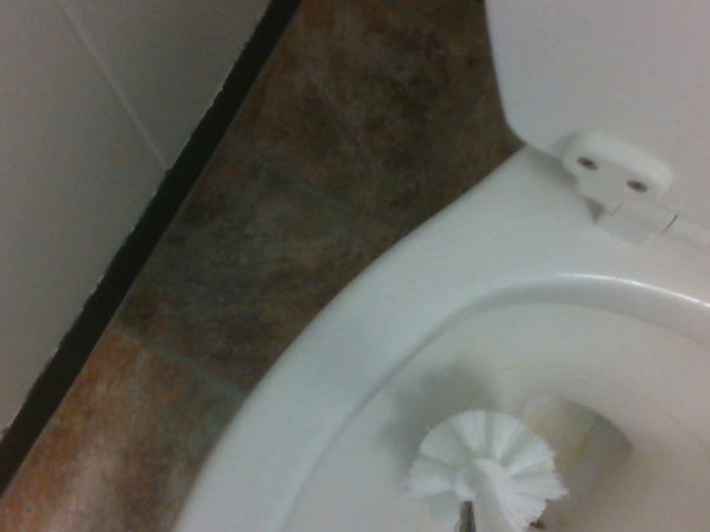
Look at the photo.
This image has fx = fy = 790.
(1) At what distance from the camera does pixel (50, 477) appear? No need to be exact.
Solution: 65 cm
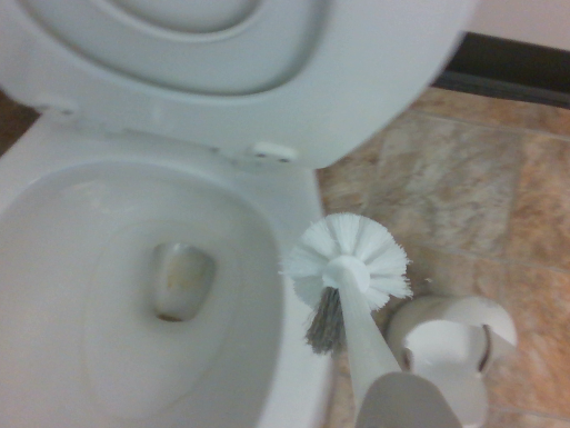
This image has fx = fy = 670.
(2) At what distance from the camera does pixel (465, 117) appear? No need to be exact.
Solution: 102 cm
